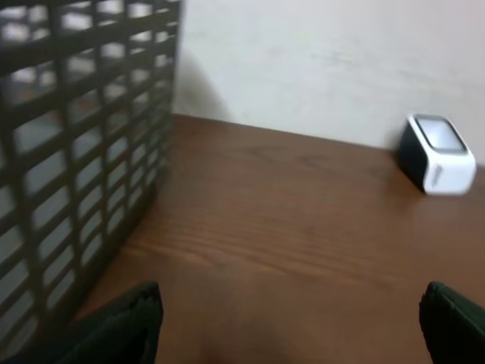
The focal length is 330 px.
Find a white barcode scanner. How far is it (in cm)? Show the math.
Pixel: (435, 157)
Opposite edges: (399, 150), (474, 161)
Apparent span = sqrt((474 - 399)^2 + (161 - 150)^2) = 76 px
Actual span: about 11.5 cm
Distance = focal length * actual span / apparent span = 330 * 11.5 / 76 = 49.9 cm
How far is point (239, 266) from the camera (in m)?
0.324
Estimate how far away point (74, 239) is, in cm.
21.1
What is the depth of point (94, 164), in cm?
21.1
